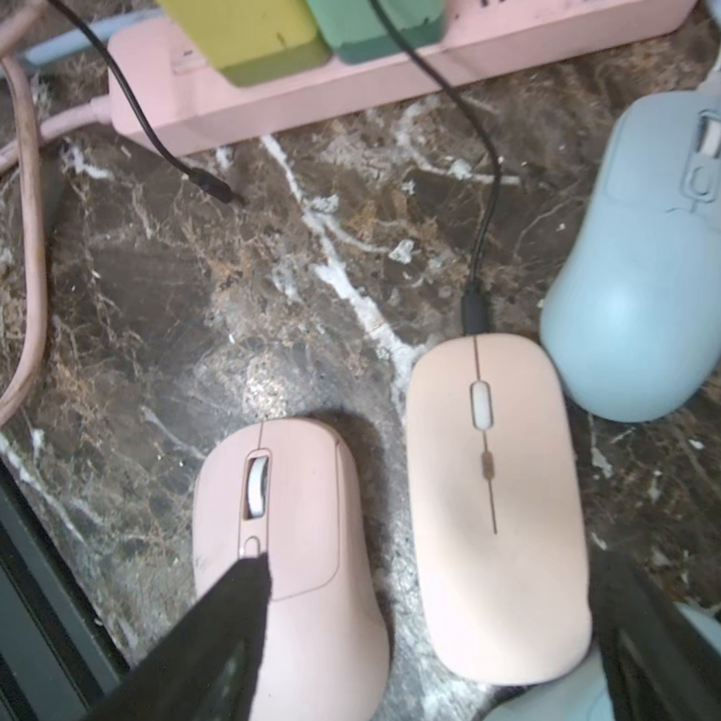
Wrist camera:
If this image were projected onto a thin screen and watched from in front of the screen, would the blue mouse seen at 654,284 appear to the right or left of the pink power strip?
right

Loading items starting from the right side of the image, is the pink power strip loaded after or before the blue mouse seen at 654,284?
after

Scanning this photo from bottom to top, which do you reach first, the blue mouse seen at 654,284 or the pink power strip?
the blue mouse

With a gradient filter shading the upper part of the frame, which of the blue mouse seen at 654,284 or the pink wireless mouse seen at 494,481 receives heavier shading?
the blue mouse

